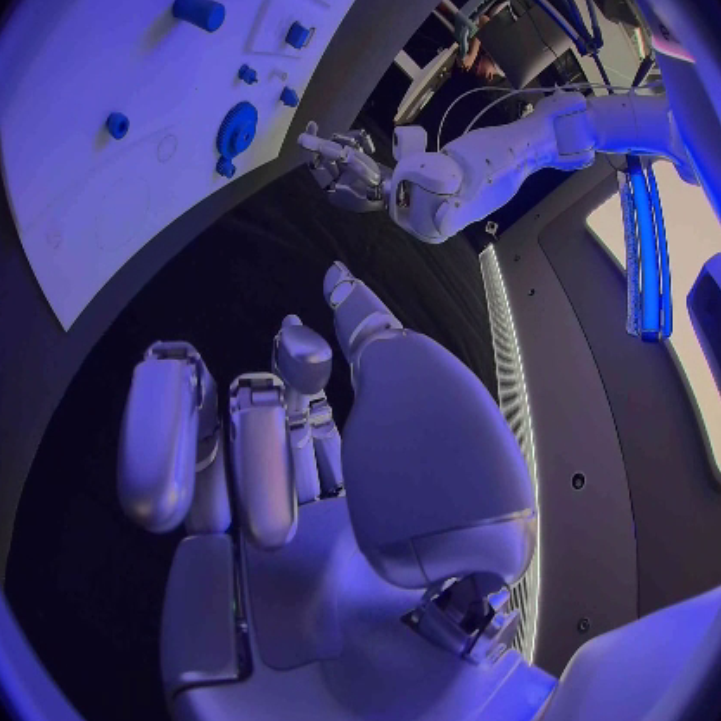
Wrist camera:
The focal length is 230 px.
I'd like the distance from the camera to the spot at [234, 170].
0.23 m

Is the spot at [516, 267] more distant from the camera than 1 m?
Yes

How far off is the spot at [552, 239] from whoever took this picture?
1.79 m

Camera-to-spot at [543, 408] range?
1.25 m

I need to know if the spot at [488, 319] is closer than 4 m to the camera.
Yes

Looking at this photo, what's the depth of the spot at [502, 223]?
2.58 m

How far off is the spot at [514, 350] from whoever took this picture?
1.71 m

